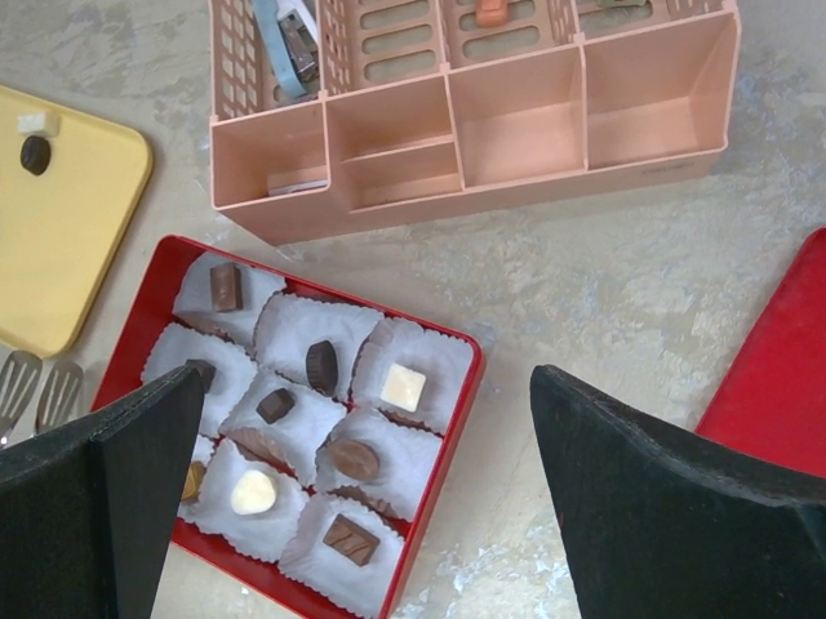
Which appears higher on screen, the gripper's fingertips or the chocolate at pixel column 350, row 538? the gripper's fingertips
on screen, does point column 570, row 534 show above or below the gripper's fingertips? below
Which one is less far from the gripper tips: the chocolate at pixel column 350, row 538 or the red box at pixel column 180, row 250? chocolate
